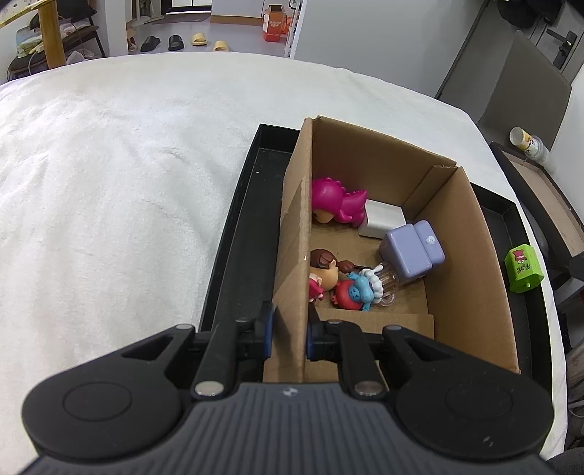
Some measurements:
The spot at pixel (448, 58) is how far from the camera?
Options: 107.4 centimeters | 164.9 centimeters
107.4 centimeters
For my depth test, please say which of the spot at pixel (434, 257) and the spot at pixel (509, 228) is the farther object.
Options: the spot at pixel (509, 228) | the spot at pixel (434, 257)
the spot at pixel (509, 228)
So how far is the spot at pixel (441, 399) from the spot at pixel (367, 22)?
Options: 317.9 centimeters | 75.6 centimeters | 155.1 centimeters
155.1 centimeters
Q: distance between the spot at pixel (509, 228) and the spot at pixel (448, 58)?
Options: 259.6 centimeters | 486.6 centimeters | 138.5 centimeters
138.5 centimeters
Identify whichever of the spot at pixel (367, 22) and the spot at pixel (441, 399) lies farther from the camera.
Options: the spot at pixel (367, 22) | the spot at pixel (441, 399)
the spot at pixel (367, 22)
